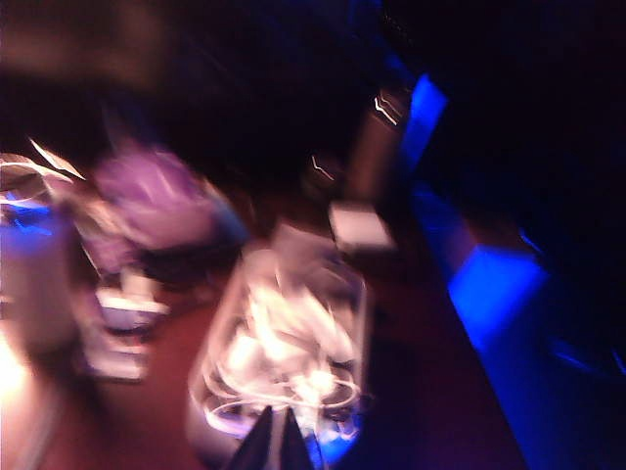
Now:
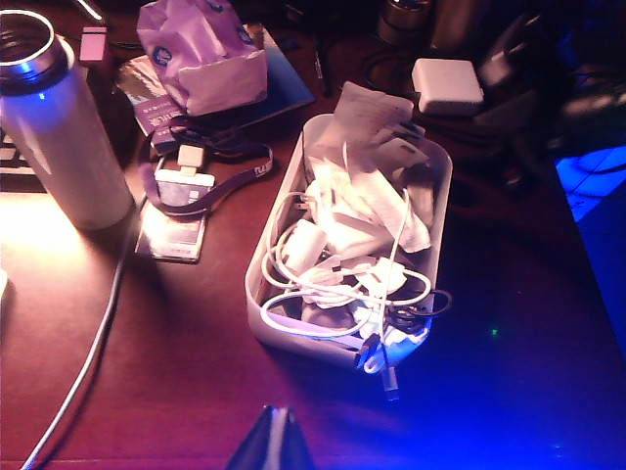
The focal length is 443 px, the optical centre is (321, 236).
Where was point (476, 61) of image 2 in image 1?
[381, 213]
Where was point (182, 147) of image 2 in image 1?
[130, 277]
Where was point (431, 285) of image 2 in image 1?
[357, 389]
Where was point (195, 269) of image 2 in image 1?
[139, 390]
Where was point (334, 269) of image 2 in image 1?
[273, 381]
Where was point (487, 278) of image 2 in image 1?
[405, 389]
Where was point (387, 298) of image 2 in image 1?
[320, 402]
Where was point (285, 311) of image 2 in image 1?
[227, 421]
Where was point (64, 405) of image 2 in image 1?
out of view
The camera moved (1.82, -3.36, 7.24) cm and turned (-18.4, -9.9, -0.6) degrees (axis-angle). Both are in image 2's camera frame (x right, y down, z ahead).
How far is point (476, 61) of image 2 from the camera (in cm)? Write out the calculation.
Same point in image 1: (381, 213)
Lens distortion: small
Corrected for the turn = (381, 213) rotated by (18.4, 9.9, 0.6) degrees = (471, 59)
Parallax in x = 471 - 476 = -5 px, too small to triangulate
Depth by eye ≈ 63.5 cm
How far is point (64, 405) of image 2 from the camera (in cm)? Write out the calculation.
Same point in image 1: out of view, so can't triangulate
Depth by eye ≈ 36.2 cm
